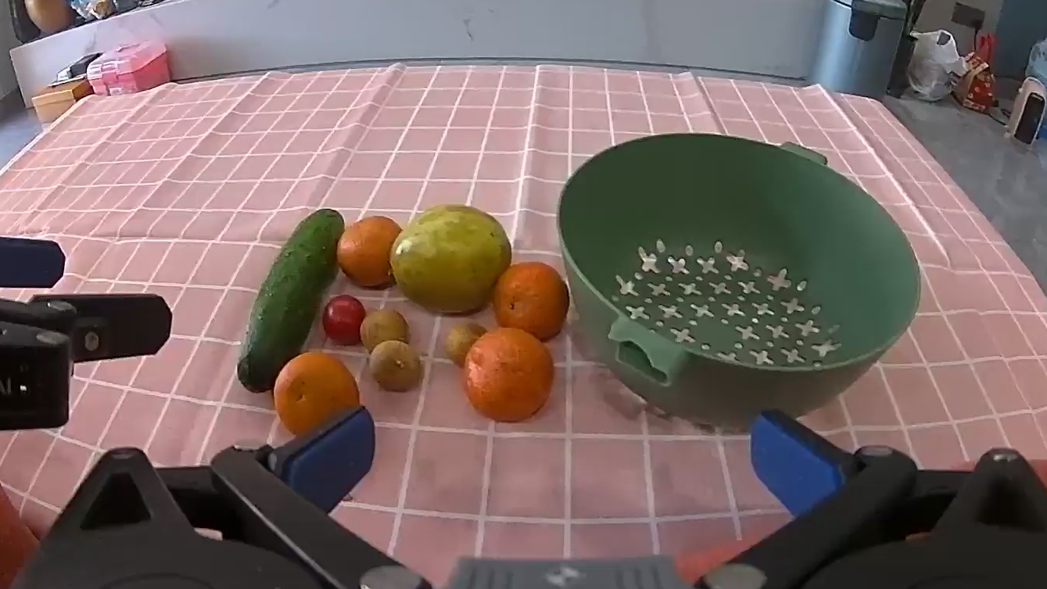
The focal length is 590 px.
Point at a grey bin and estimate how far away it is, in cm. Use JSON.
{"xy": [862, 19], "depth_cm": 130.9}
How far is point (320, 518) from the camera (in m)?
0.068
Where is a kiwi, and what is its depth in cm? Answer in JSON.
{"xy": [393, 361], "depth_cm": 28.9}
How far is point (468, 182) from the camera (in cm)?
45.6
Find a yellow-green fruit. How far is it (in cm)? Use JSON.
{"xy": [449, 256], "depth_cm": 31.9}
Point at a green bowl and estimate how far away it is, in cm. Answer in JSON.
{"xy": [736, 280], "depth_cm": 36.8}
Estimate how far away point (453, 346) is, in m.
0.304
